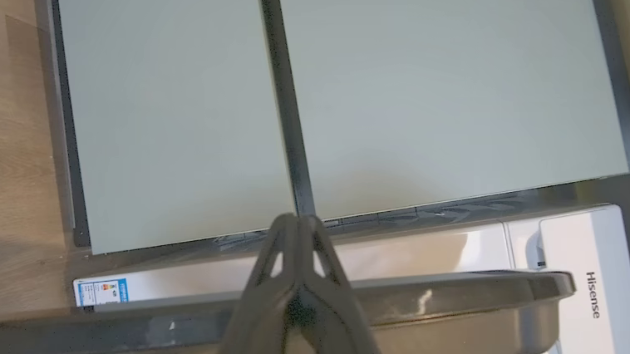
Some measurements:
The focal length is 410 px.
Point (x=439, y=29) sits 19.4 inches from the camera.
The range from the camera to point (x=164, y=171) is 24.3 inches.
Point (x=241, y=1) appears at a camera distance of 22.7 inches.
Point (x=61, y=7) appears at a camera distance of 27.2 inches.
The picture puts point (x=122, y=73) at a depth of 25.4 inches.
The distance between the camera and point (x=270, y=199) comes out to 22.2 inches.
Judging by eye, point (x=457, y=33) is 19.2 inches from the camera.
